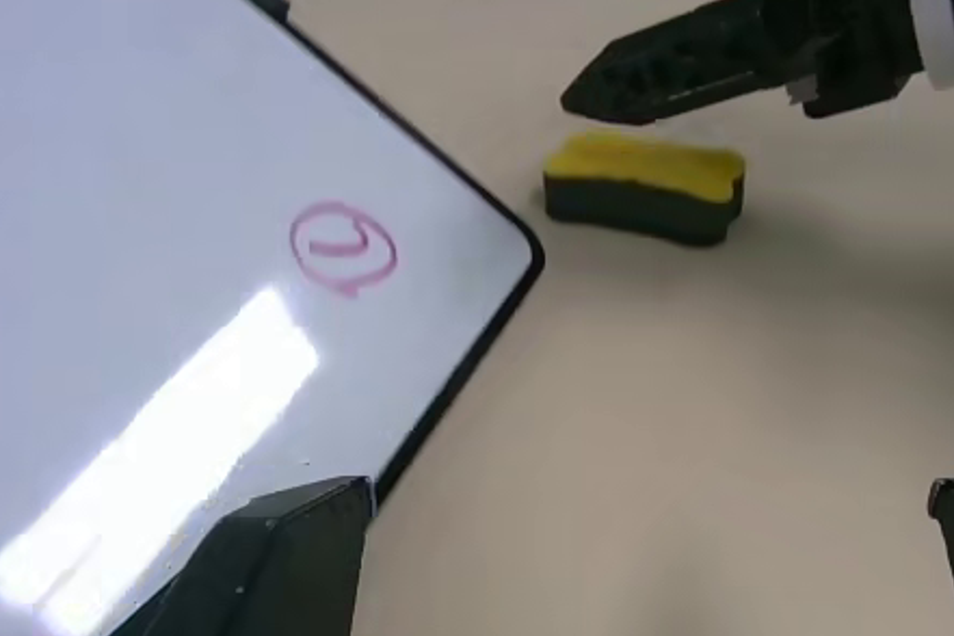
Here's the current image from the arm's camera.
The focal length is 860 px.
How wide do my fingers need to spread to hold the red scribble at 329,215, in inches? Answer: 1.0
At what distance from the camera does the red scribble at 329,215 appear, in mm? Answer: 217
